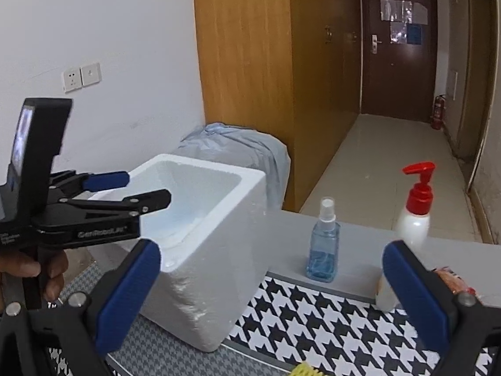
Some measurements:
1. The blue spray bottle: how wide? Answer in a sentence.
My estimate is 0.037m.
2. Can you tell how far the blue spray bottle is from the camera? Tell me briefly.
0.327m, roughly.
